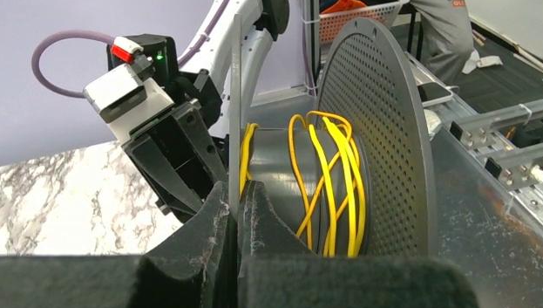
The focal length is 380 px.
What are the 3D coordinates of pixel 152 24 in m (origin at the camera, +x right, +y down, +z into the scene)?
(-0.243, -0.262, 0.750)

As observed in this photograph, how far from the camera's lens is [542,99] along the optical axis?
2.602ft

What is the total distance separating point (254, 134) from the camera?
18.4 cm

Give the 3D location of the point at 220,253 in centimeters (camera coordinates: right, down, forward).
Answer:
(-1.1, 2.1, 8.1)

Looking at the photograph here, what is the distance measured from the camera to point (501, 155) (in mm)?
694

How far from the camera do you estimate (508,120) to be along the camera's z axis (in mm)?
764

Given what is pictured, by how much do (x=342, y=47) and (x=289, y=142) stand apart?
0.059m

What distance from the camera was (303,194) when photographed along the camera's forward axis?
0.563 feet

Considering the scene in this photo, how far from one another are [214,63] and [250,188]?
382 mm

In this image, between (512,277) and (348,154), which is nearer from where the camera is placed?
(348,154)

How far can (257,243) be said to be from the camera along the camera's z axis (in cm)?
8.5

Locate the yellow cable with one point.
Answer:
(329,186)

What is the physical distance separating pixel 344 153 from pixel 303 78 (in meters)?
0.784

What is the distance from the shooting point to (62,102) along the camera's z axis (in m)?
0.807

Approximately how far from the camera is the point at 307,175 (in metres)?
0.174

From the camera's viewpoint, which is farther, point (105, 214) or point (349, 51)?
point (105, 214)

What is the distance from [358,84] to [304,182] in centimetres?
5.2

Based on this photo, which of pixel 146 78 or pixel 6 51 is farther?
pixel 6 51
